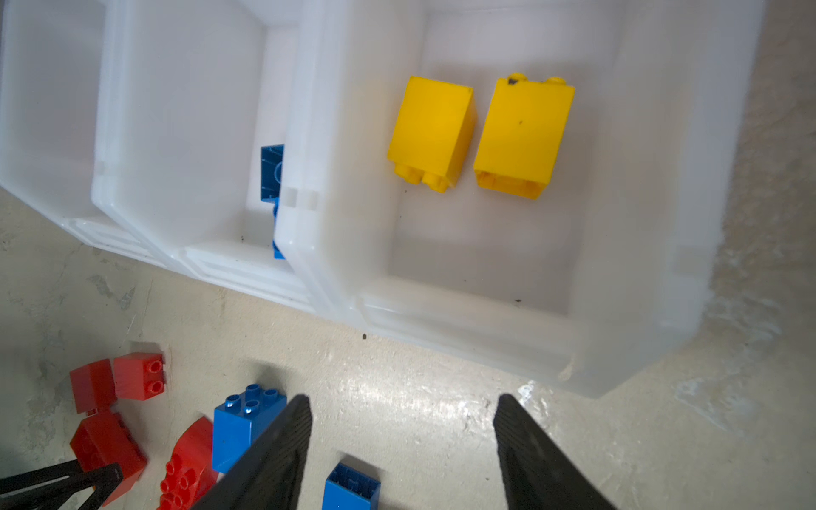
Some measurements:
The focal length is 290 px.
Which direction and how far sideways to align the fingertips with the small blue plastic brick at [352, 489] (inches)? left: 1.2 in
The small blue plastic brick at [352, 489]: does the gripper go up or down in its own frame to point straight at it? down
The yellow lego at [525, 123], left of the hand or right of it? right
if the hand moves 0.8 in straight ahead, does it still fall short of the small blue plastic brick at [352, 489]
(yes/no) yes
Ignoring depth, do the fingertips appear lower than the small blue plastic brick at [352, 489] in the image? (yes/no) no
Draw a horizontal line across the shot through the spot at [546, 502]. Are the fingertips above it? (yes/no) yes
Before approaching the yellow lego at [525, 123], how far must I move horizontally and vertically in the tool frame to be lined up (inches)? right: 2.1 in, then up: 3.1 in
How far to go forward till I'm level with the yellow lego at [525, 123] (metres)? approx. 0.069 m
